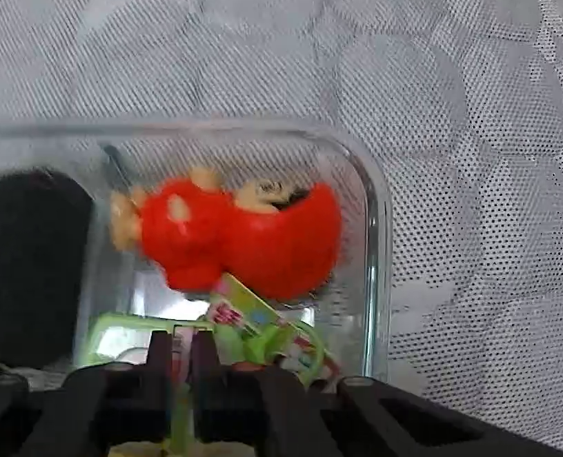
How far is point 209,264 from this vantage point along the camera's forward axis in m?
0.214

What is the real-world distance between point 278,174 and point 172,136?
0.194 ft

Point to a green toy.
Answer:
(265, 331)

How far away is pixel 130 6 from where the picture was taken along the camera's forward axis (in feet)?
0.930

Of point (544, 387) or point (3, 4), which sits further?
point (3, 4)

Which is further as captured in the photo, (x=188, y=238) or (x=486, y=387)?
(x=486, y=387)

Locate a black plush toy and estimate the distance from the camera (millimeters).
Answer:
[17,269], 184 millimeters

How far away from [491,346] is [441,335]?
0.029 m

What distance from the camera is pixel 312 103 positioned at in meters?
0.268

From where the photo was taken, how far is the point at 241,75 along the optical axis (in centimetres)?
27.2

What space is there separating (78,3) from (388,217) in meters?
0.228

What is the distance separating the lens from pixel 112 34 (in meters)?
0.279

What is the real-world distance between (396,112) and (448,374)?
13.7cm

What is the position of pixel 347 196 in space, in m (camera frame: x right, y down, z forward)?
(0.033, -0.016, 0.254)

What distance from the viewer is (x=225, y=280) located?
21.2 cm

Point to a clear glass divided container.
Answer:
(372, 200)

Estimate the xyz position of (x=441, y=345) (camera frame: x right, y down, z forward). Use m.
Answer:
(0.080, 0.056, 0.239)

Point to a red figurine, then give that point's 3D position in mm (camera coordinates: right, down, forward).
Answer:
[245, 234], at (-14, 2, 209)

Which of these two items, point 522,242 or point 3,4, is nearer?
point 522,242

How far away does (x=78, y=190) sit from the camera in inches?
8.27

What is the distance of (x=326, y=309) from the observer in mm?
243
